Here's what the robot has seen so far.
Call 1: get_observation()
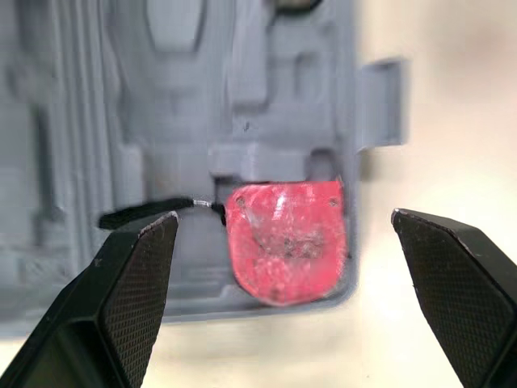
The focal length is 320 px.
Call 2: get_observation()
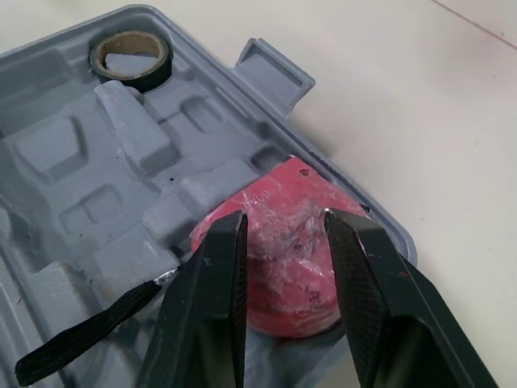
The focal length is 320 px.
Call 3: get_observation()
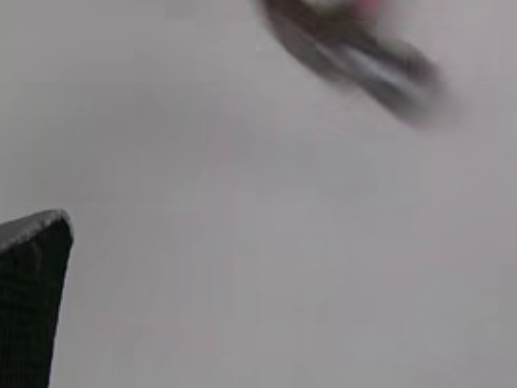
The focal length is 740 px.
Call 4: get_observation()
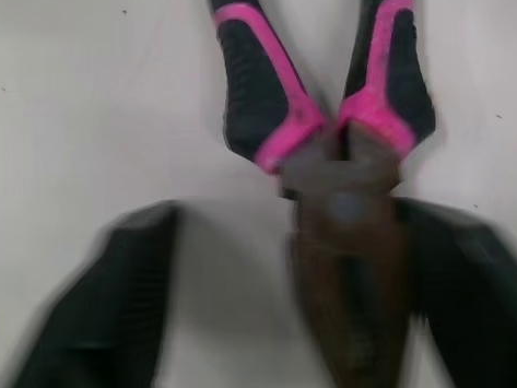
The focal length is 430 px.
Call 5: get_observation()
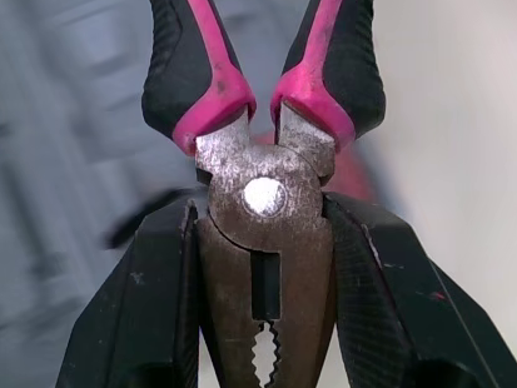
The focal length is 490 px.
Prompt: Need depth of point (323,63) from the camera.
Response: Roughly 0.091 metres.

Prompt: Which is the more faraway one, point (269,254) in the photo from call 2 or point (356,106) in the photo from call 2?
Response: Point (356,106) in the photo from call 2.

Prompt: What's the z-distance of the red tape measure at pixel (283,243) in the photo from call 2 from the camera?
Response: 0.106 metres, roughly.

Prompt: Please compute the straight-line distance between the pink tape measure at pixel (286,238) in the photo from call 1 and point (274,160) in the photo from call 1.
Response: My estimate is 0.039 metres.

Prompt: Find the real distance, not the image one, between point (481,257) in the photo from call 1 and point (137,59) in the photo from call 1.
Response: My estimate is 0.154 metres.

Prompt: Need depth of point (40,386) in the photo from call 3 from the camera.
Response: Close to 0.090 metres.

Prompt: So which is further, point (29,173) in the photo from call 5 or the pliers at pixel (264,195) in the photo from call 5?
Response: The farther one is point (29,173) in the photo from call 5.

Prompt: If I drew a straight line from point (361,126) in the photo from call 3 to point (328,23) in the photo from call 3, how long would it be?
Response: The distance is about 0.036 metres.

